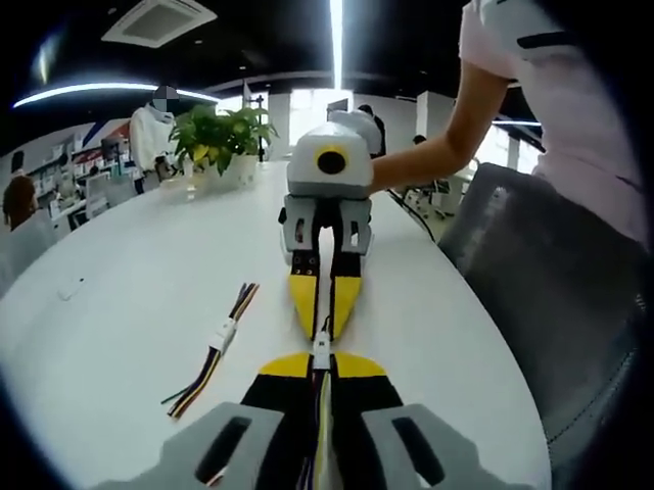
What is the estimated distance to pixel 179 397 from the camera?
97 millimetres

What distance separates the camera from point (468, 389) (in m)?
0.11

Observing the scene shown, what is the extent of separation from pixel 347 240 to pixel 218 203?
1.542 feet

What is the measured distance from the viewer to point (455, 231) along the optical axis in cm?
30.4

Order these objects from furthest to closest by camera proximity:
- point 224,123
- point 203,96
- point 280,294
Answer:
point 203,96 → point 224,123 → point 280,294

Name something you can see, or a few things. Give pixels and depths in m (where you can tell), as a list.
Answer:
- spare wire harness (216, 343)
- potted plant (220, 138): 0.528 m
- white table (123, 338)
- white JST connector (323, 353)

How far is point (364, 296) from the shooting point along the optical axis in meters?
0.21

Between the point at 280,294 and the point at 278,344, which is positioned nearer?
the point at 278,344

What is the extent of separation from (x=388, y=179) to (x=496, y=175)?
6.97 inches

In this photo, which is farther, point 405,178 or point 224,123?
point 224,123

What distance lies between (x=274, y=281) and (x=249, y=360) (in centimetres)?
10.4

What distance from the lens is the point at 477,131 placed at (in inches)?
9.70

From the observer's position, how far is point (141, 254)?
0.866ft

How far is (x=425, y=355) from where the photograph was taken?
5.71 inches

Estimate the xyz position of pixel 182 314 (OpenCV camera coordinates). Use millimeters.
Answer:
(-140, 60, 169)

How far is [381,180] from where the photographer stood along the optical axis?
0.28 metres

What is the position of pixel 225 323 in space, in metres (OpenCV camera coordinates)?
(-0.083, 0.058, 0.157)

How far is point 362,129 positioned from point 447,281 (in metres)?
0.20
